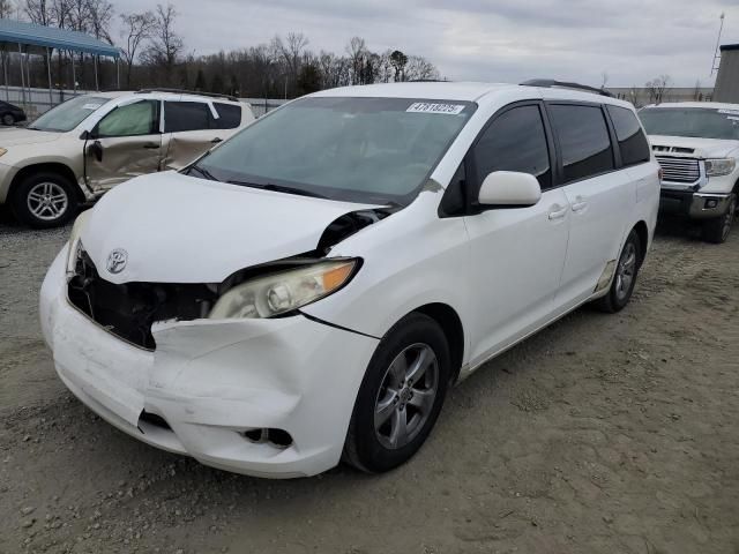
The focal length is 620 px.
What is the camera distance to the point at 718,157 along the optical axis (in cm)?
859

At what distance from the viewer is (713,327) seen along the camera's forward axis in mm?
5281

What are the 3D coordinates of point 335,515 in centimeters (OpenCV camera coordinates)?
(-15, 103, 265)

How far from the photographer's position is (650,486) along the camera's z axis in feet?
9.74

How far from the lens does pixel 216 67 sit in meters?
66.3

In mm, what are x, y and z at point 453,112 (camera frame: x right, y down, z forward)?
(456, -896, 3350)

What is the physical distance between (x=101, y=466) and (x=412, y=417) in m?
1.48

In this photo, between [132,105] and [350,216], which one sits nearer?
[350,216]

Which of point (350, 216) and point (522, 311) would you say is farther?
point (522, 311)

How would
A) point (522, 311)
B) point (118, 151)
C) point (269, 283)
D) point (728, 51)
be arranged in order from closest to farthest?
point (269, 283) < point (522, 311) < point (118, 151) < point (728, 51)

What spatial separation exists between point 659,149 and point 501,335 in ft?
22.5

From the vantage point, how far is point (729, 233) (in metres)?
9.80

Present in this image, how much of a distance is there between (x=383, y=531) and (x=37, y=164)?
6644mm

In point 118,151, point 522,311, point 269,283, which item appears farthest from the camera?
point 118,151

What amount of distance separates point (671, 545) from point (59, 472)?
2.70 m

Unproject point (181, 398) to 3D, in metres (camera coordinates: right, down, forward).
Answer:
(-0.70, 0.46, 2.30)

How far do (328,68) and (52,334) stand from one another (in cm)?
6804

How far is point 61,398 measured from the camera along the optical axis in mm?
3408

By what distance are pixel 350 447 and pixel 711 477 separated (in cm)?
188

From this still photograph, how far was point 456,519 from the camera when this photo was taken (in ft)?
8.71

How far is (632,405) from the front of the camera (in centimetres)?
379

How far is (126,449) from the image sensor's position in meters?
2.98

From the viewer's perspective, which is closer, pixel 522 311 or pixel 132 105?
pixel 522 311
